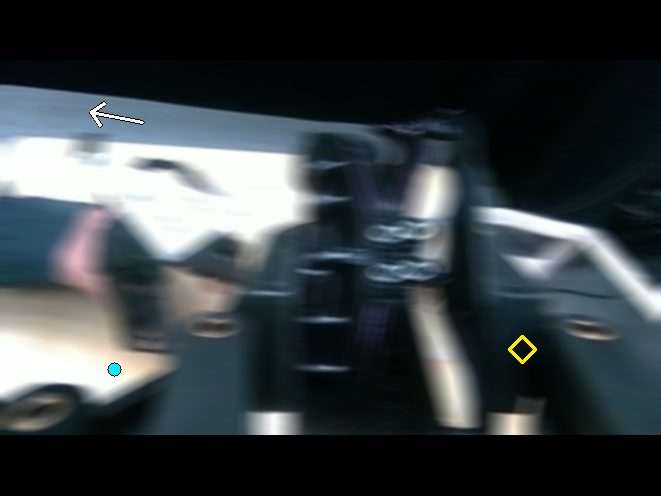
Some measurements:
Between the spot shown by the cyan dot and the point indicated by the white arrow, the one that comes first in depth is the spot shown by the cyan dot.
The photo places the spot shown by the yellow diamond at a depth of 76 millimeters.
